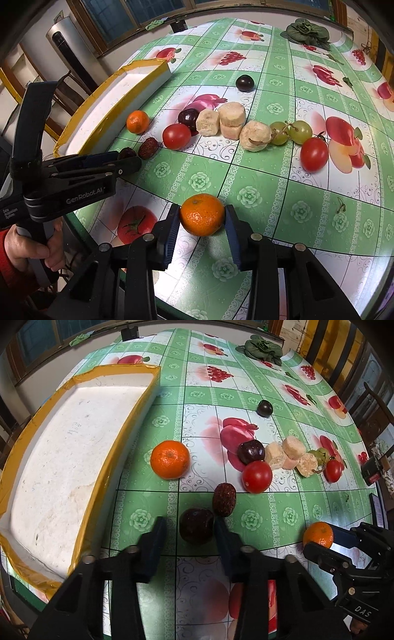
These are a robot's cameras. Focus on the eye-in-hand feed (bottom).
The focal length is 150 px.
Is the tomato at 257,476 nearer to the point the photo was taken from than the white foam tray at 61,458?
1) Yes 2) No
1
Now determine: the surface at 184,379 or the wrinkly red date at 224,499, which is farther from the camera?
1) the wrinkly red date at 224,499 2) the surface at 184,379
2
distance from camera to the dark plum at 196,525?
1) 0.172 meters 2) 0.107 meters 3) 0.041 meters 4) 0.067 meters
2
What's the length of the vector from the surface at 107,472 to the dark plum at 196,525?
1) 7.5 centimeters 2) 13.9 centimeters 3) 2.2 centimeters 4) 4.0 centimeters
1
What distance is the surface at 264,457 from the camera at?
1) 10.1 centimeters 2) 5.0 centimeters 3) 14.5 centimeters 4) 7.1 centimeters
3
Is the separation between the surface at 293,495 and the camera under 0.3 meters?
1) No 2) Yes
2
